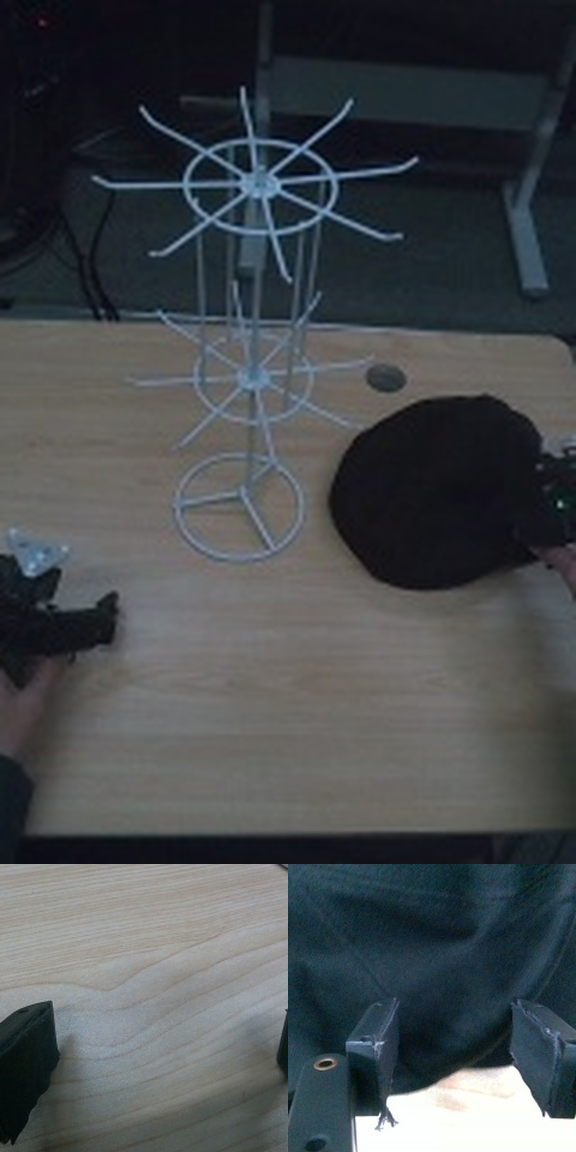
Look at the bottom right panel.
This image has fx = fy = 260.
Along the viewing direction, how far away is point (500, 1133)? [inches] approximately 6.9 in
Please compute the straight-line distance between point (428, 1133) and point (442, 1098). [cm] approximately 2.5 cm
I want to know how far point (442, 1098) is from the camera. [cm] approximately 18.2 cm
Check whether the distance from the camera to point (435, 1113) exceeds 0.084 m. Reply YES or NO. YES
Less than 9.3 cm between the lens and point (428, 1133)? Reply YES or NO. NO
